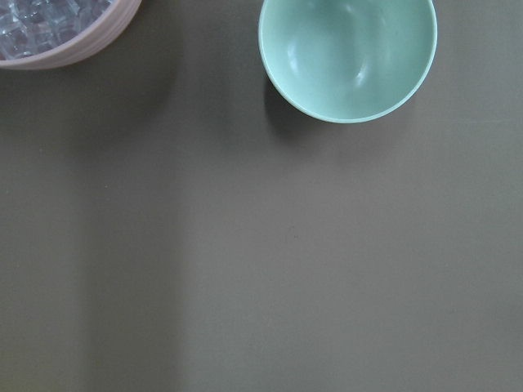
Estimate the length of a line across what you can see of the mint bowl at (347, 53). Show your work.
True size ~ 12.9 cm
Edge pixels: (262, 61), (432, 61)
Apparent size = 432 - 262 = 170 px
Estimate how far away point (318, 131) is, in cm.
34.7
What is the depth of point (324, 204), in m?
0.351
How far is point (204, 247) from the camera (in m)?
0.351
